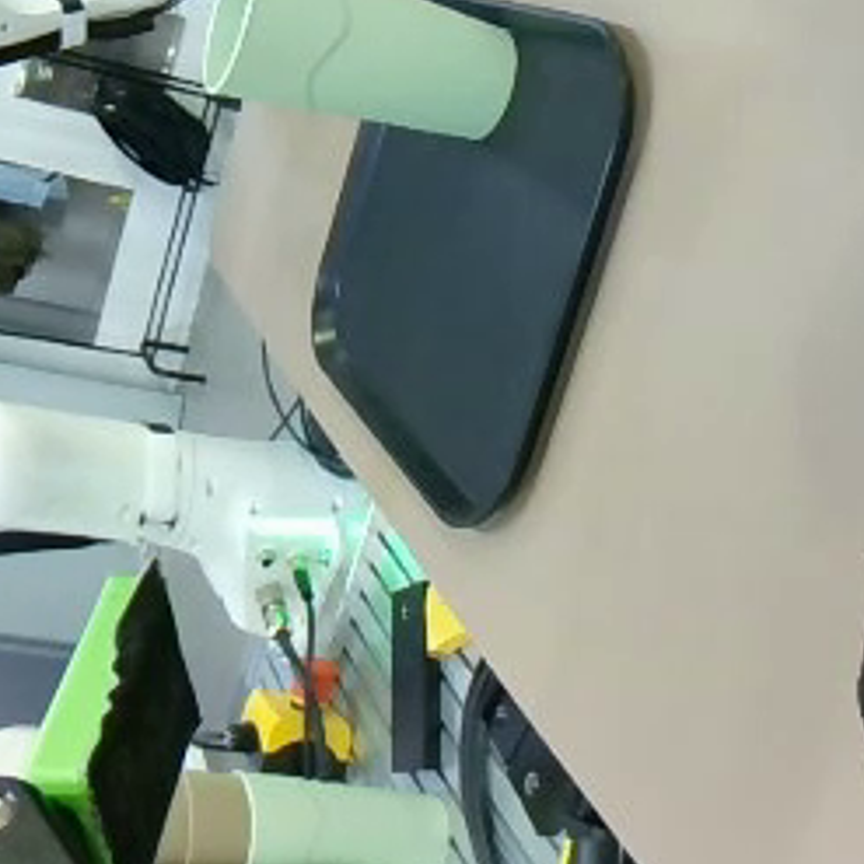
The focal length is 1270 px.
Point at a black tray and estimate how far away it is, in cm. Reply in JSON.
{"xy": [466, 246], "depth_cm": 70.5}
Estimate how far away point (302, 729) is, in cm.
103.6
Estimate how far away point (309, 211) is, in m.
0.98
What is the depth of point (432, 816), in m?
0.88
